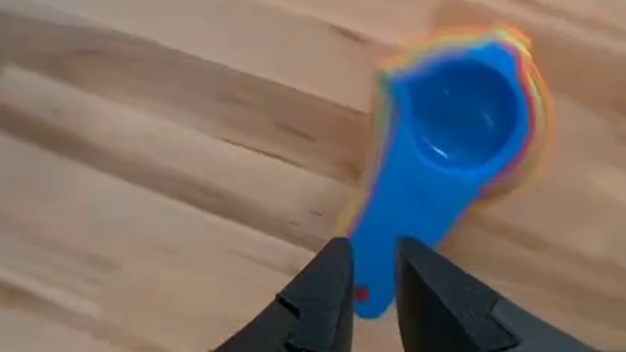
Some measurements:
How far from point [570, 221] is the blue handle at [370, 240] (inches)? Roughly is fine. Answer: 5 in
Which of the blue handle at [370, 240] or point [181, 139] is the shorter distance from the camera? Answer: The blue handle at [370, 240]
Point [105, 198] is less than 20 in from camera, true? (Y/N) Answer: Y
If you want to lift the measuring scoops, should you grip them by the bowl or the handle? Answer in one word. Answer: Handle
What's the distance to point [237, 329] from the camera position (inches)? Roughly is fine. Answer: 12 in
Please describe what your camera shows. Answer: Dark gripper fingers are at the handle of a blue measuring scoop, with the edges of other colourful scoops showing around it, on a wood-grain surface.
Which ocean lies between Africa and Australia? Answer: The Indian Ocean lies between Africa and Australia.
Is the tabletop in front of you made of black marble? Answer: No, it looks like light wood.
